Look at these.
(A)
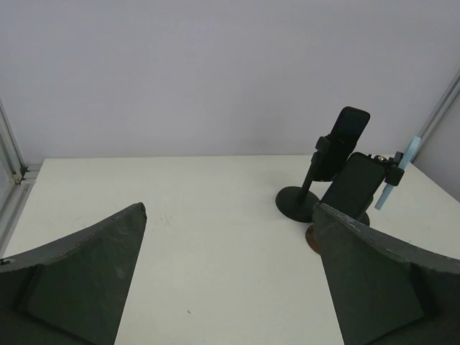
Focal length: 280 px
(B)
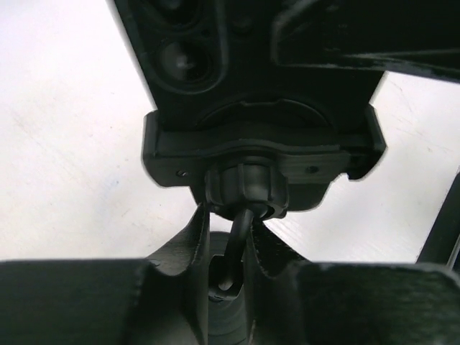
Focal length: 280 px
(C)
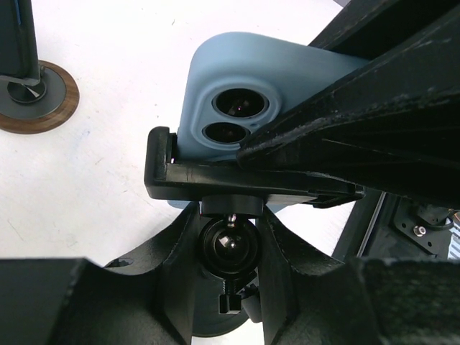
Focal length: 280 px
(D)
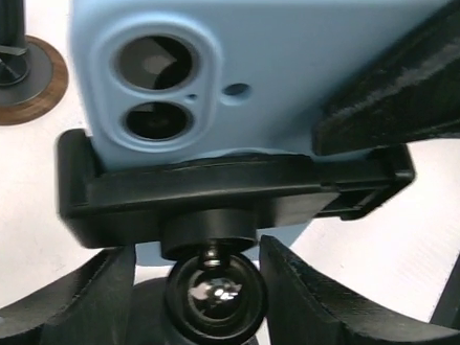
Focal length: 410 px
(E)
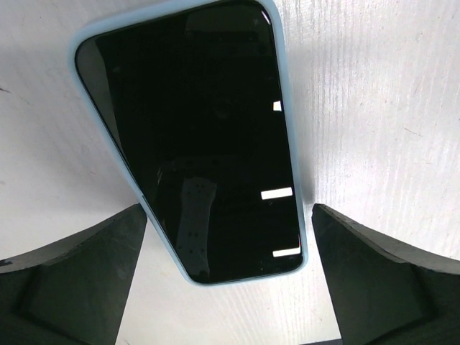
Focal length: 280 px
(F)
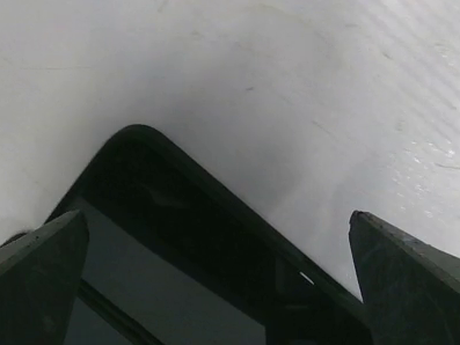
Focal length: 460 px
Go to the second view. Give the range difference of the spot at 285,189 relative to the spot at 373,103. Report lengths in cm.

-26.4 cm.

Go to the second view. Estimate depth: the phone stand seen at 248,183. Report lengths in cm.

10.2 cm.

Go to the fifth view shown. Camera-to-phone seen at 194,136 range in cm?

11.0 cm.

